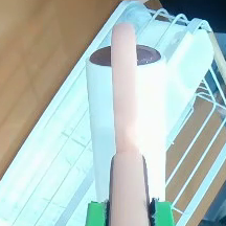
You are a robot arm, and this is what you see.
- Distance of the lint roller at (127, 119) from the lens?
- 16.8 cm.
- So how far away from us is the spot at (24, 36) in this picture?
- 46.7 cm.
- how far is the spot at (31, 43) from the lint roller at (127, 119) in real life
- 34.3 cm.
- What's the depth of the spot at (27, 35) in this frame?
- 46.9 cm.
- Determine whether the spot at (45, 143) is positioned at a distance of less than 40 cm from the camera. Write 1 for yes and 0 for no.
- 0
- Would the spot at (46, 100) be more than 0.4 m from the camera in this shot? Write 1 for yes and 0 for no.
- 1
